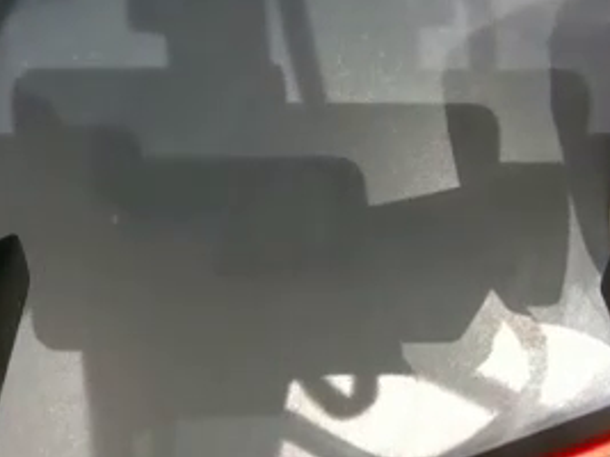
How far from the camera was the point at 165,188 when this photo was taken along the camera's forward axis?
0.497ft

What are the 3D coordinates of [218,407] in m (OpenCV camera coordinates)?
(-0.019, 0.038, 0.157)

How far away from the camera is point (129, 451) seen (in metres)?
0.16

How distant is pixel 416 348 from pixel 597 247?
42 millimetres

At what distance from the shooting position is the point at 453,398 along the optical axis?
0.526 ft

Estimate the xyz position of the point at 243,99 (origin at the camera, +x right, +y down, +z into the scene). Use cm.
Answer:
(-1.3, -2.5, 15.0)

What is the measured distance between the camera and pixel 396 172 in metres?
0.15

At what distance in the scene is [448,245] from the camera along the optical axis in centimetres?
15.6

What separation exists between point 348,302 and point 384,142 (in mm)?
33

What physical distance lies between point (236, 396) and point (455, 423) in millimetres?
47

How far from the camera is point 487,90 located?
0.15 meters

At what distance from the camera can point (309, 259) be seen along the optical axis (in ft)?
0.51

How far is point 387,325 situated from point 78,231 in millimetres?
66

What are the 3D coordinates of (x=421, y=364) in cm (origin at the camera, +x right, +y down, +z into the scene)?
(2.4, 2.9, 15.8)

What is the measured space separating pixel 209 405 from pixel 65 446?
3.3 cm

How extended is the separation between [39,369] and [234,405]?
0.04m

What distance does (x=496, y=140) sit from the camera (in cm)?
15.3

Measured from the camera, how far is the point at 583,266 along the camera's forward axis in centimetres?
15.9
